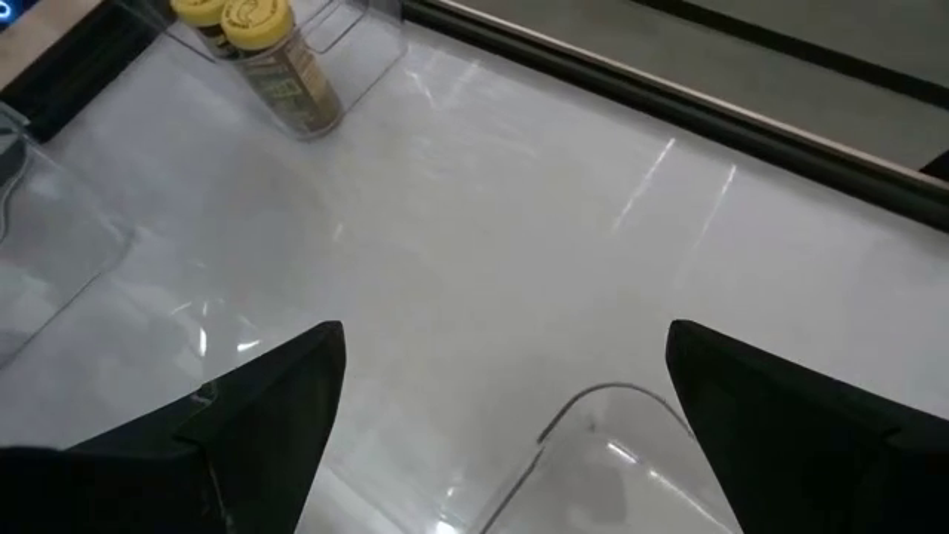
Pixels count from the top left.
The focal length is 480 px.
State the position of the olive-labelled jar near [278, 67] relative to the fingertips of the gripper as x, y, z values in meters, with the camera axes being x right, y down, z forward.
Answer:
(-0.155, -0.166, 0.245)
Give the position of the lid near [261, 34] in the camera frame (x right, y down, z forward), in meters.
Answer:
(-0.145, -0.160, 0.328)
